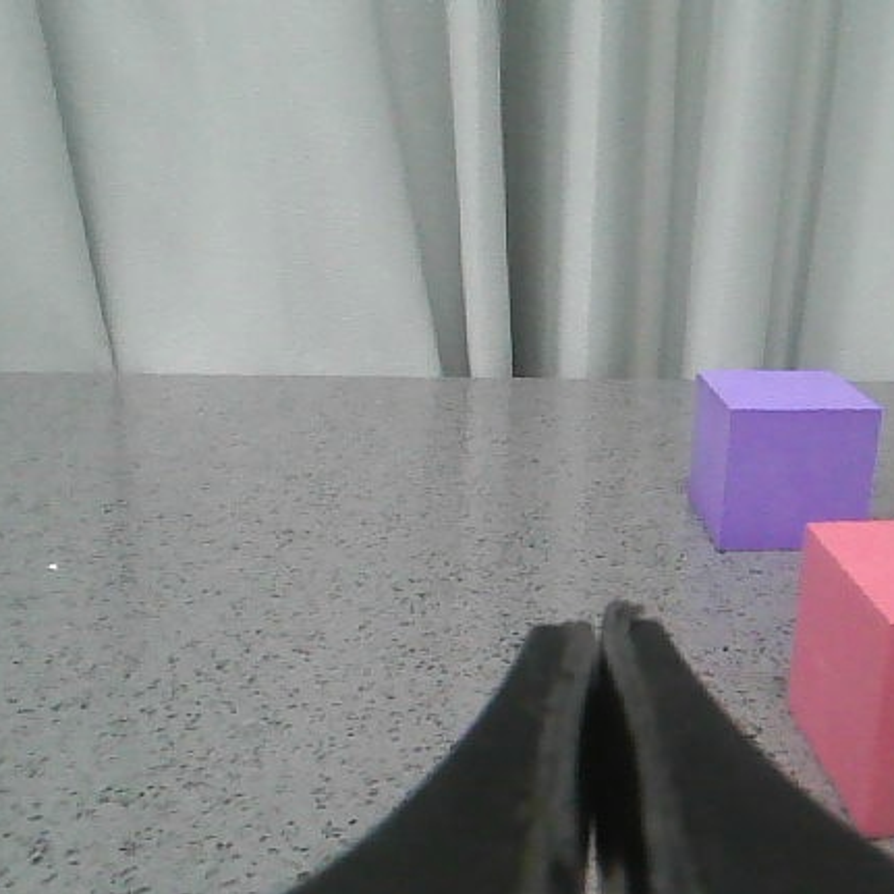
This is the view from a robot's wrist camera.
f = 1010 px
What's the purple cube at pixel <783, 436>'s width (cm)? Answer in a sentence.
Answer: Edge to edge, the purple cube at pixel <783, 436> spans 7.6cm.
